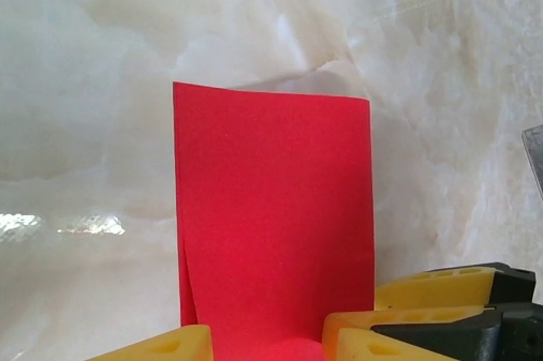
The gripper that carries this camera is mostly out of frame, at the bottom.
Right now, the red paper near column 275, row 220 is 6.5 centimetres from the gripper tips.
